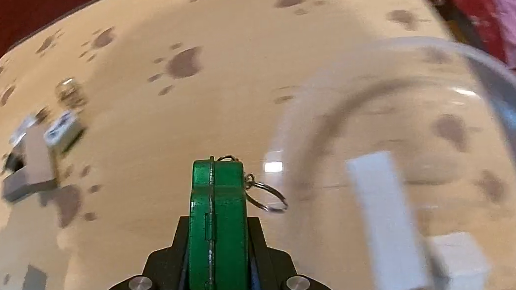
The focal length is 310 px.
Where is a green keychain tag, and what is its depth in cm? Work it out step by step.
Position in the image: (218, 212)
Edges: (188, 248), (247, 247)
Apparent size = √((247 − 188)² + (248 − 247)²) = 59 px
True size ≈ 1.9 cm
Depth = focal length × true size ÷ apparent size = 310 × 1.9 ÷ 59 = 10.0 cm
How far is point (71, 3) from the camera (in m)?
0.880
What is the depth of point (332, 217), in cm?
18.5
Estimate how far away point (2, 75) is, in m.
0.491
